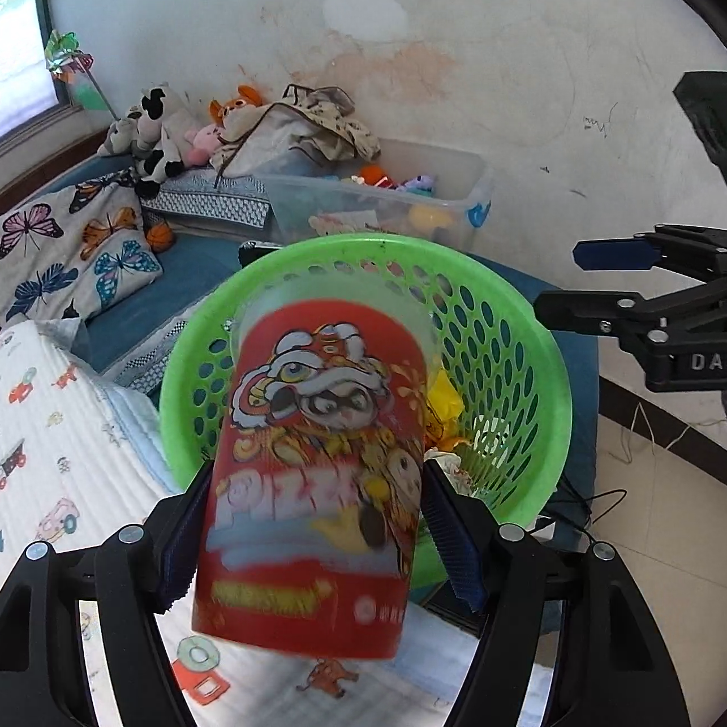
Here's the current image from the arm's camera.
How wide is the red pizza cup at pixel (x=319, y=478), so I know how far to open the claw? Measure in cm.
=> I'd estimate 5.9 centimeters.
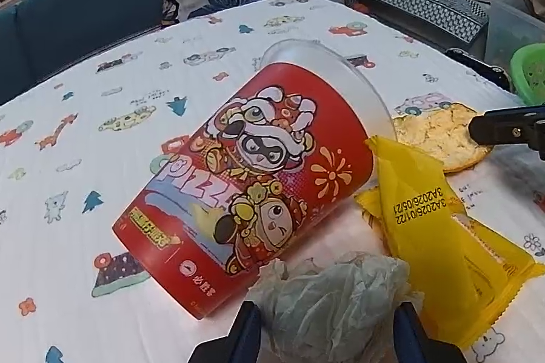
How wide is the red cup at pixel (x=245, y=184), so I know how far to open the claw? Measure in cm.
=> I'd estimate 6.1 centimeters.
